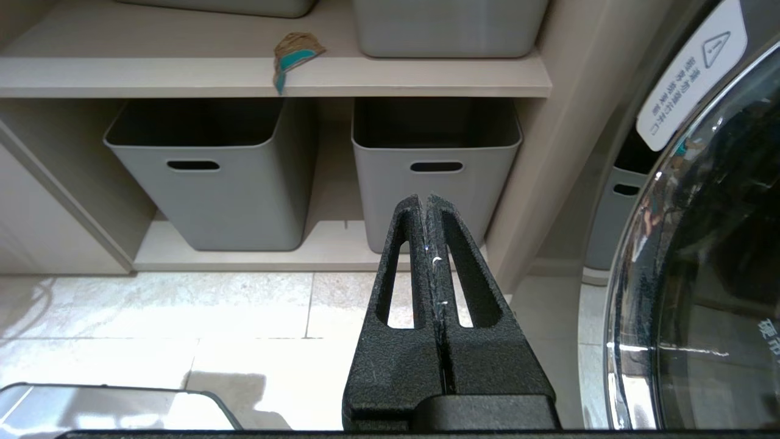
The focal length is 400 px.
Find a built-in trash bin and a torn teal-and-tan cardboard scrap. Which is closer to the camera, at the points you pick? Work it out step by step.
Built-in trash bin: pixel (453, 133), depth ~ 86.0 cm
Torn teal-and-tan cardboard scrap: pixel (299, 47), depth ~ 50.1 cm
Compare the depths: 50.1 < 86.0
Closer to the camera: torn teal-and-tan cardboard scrap
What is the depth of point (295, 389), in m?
0.690
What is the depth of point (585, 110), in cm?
45.2
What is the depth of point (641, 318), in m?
0.333
